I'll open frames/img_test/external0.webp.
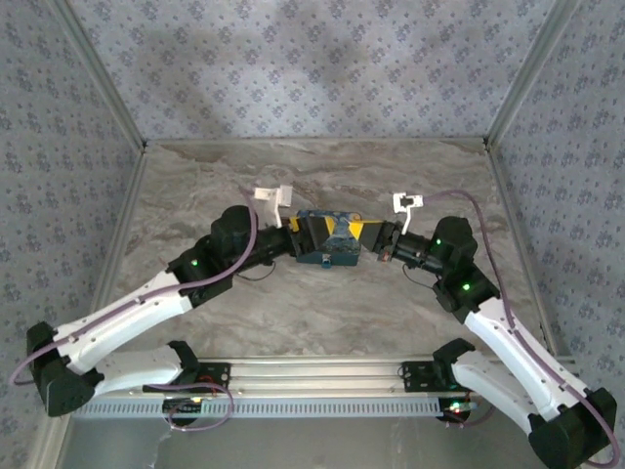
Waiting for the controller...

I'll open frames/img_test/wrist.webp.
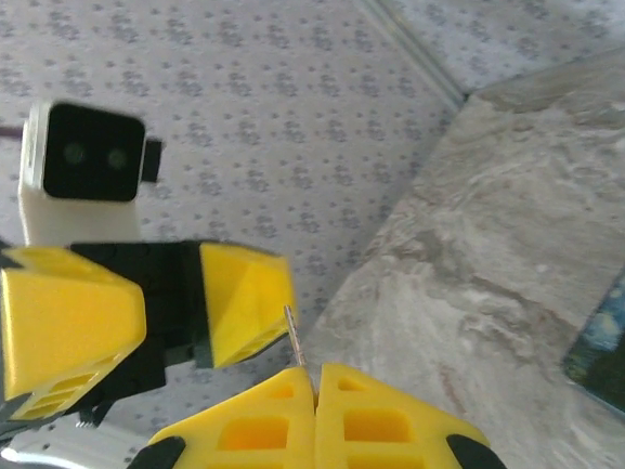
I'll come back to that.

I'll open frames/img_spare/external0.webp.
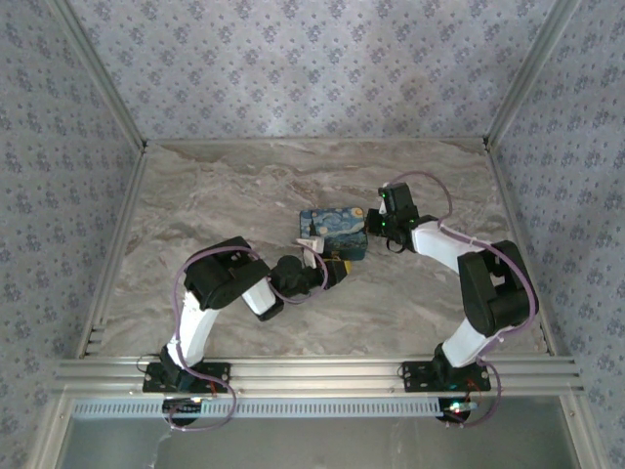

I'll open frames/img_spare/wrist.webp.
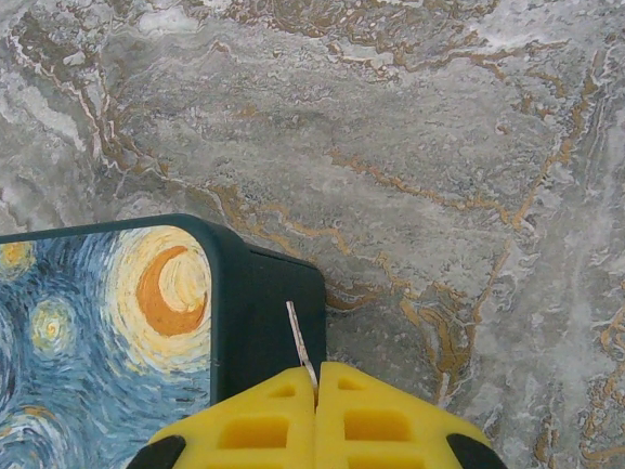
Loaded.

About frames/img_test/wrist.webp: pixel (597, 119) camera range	53 cm
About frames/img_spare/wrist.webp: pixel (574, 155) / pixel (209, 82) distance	15 cm
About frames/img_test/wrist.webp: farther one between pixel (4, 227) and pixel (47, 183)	pixel (4, 227)
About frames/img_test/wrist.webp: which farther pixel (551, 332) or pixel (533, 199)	pixel (533, 199)
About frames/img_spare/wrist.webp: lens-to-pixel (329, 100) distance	17 cm
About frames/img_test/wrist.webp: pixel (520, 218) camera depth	53 cm
